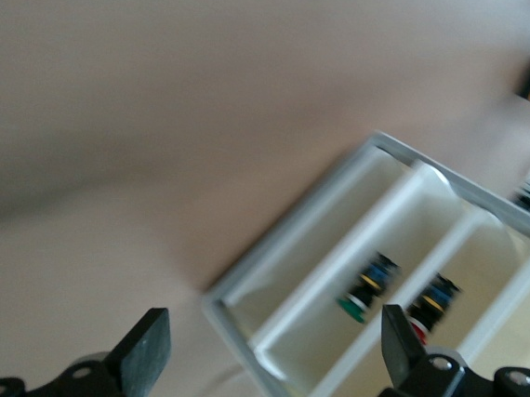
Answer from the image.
1. How far do the arm's fingertips sit from the green cap? Give it in cm. Tell me briefly.
The green cap sits 25.4 centimetres from the gripper's fingertips.
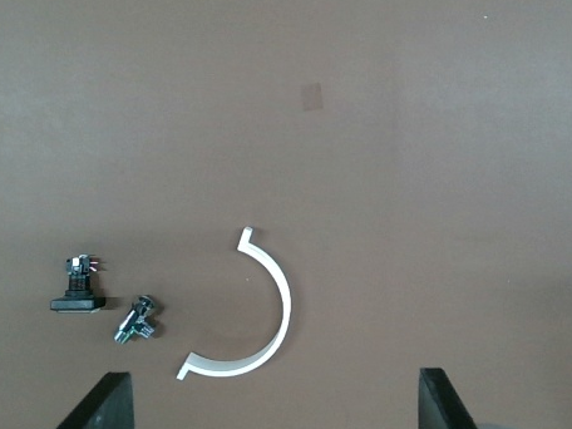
2. How far do the arm's fingertips sit from the metal fitting located at x=138, y=323? Give it in cm. Tell me briefly.
The metal fitting located at x=138, y=323 sits 44.8 centimetres from the gripper's fingertips.
